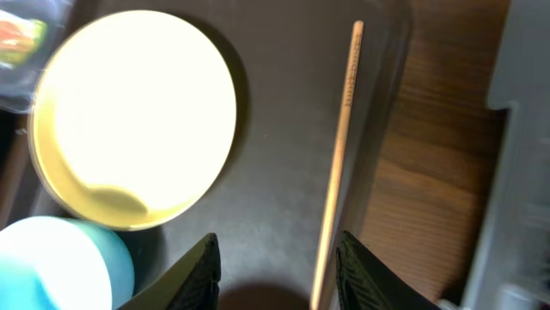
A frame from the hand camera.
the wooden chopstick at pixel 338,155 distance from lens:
22.3 centimetres
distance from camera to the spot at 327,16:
23.4 centimetres
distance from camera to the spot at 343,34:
23.2 centimetres
